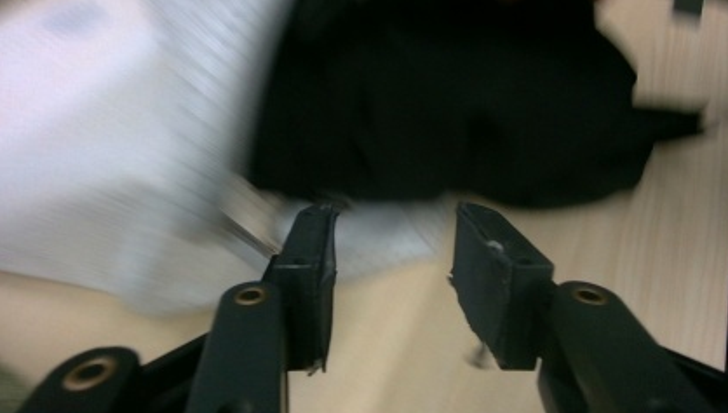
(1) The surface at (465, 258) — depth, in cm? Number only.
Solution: 9.1
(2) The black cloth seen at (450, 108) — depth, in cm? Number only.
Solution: 21.4
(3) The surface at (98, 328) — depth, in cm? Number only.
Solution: 22.4
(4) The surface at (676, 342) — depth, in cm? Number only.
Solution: 20.3
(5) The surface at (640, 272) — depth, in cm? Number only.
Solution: 22.5
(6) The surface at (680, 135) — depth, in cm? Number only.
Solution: 27.3
